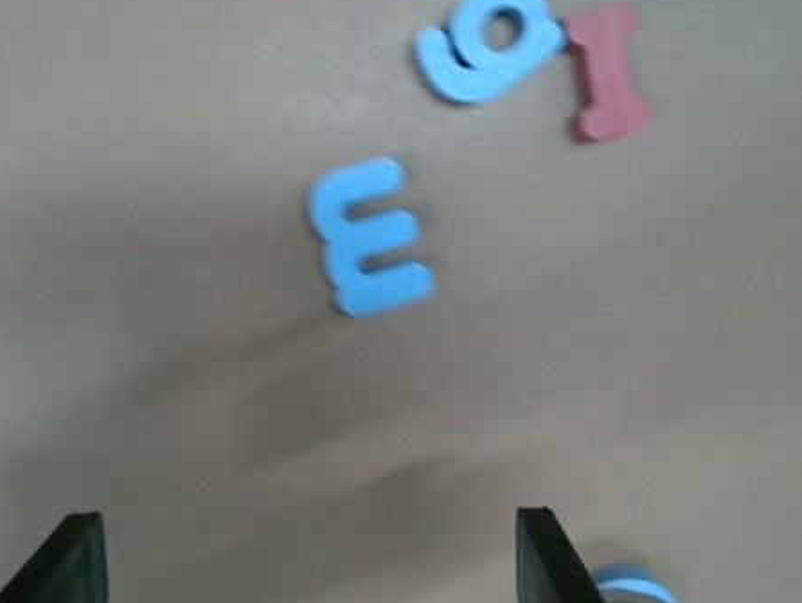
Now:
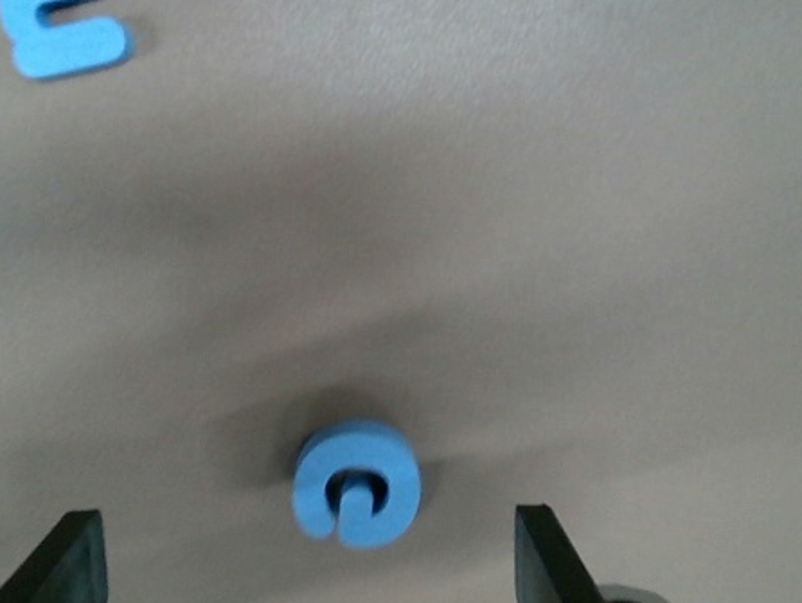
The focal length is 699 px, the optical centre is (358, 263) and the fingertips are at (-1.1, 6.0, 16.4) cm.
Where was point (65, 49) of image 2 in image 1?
[381, 290]
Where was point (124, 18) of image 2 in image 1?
[426, 259]
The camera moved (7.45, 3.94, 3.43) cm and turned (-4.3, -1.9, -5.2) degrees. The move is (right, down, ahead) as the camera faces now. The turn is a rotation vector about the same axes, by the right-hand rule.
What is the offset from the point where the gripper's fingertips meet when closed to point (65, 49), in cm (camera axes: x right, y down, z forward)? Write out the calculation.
Same point in image 1: (381, 290)
Lens distortion: small
With the camera's turn undone = (381, 290) rotated by (4.3, 1.9, 5.2) degrees = (404, 241)
Disparity in x = 404 - 65 = 339 px
Pixels from centre = 404 - 358 = 46 px
Depth = (focal length * move right - pixels from centre * move ahead) / disparity = (699 * 7.45 - 46 * 3.43) / 339 = (5207.55 - 157.78) / 339 = 5049.77 / 339 = 14.9 cm
Right of the camera = (x - centre x) * depth / focal length = (65 - 358) * 14.9 / 699 = -6.2 cm
Down from the camera = (y - centre y) * depth / focal length = (49 - 263) * 14.9 / 699 = -4.6 cm
Offset = (right, down, depth) - fingertips = (-6.2, -4.6, 14.9) - (-1.1, 6.0, 16.4) = (-5.1, -10.6, -1.5) cm
Between the fingers? no
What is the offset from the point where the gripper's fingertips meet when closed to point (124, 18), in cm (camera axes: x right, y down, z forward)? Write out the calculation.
Same point in image 1: (426, 259)
Lens distortion: small
With the camera's turn undone = (426, 259) rotated by (4.3, 1.9, 5.2) degrees = (452, 214)
Disparity in x = 452 - 124 = 328 px
Pixels from centre = 452 - 358 = 94 px
Depth = (focal length * move right - pixels from centre * move ahead) / disparity = (699 * 7.45 - 94 * 3.43) / 328 = (5207.55 - 322.42) / 328 = 4885.13 / 328 = 14.9 cm
Right of the camera = (x - centre x) * depth / focal length = (124 - 358) * 14.9 / 699 = -5.0 cm
Down from the camera = (y - centre y) * depth / focal length = (18 - 263) * 14.9 / 699 = -5.2 cm
Offset = (right, down, depth) - fingertips = (-5.0, -5.2, 14.9) - (-1.1, 6.0, 16.4) = (-3.9, -11.2, -1.5) cm
Between the fingers? no
